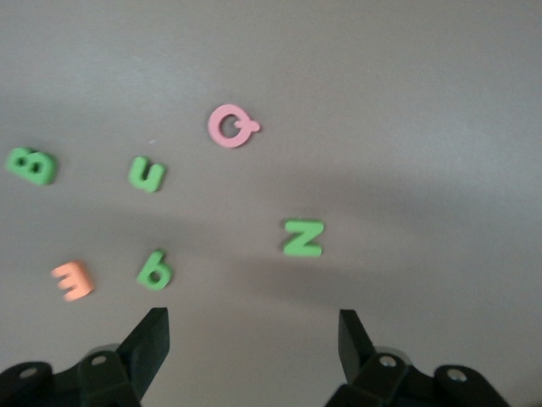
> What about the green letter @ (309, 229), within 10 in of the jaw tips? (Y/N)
Y
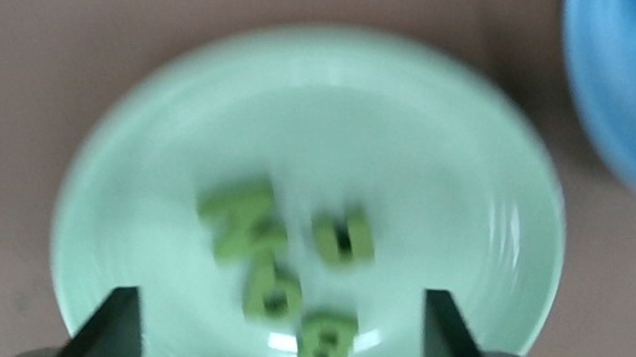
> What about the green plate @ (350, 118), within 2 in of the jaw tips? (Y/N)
N
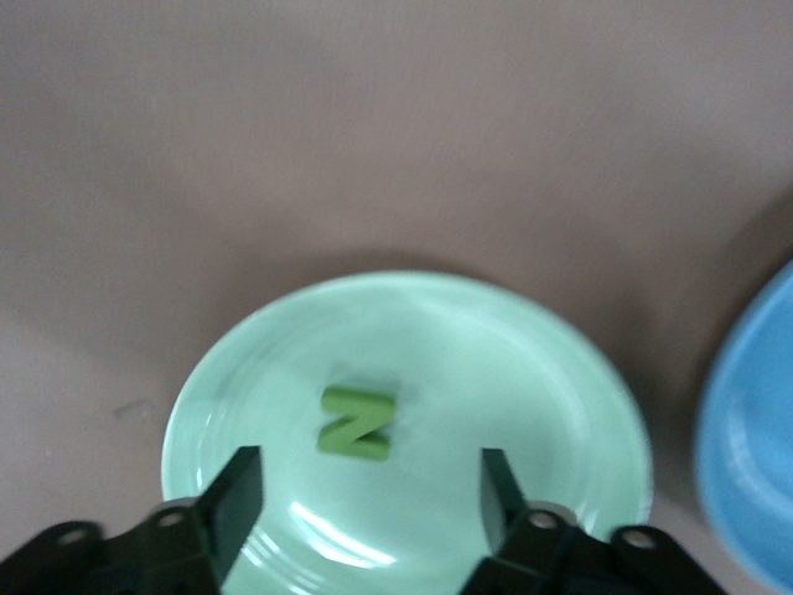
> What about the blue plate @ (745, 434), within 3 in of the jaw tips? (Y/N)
N
